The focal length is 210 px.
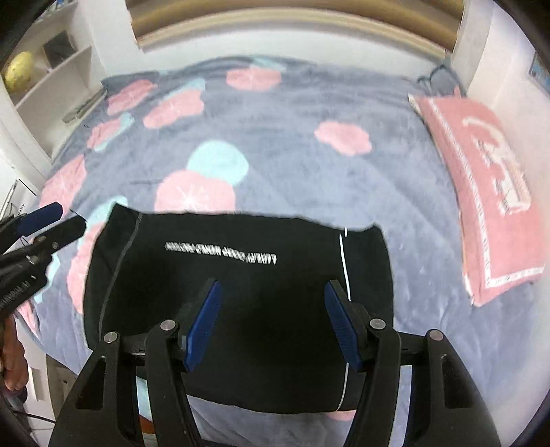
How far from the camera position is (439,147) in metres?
0.478

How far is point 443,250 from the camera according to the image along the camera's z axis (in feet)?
1.184

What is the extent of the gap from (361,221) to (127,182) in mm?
564

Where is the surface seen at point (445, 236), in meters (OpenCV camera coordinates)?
(0.390, 0.014, 0.376)

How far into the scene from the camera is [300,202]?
40.8cm

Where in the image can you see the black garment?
(237, 309)

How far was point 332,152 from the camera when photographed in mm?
468

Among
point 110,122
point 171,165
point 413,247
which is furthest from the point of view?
point 110,122

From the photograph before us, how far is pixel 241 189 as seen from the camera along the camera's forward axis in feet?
1.385

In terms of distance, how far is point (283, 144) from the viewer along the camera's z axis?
476 mm

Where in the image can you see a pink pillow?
[488,192]

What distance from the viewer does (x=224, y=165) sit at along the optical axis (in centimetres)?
45.1

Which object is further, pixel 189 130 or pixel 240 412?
pixel 189 130

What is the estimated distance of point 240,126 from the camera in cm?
51.0

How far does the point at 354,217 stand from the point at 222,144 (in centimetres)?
35.0

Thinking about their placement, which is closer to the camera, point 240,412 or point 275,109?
point 240,412

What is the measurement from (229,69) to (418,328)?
96.7 cm

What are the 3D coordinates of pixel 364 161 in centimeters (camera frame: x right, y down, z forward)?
(21.0, -16.4, 45.9)

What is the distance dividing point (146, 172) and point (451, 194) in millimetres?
805
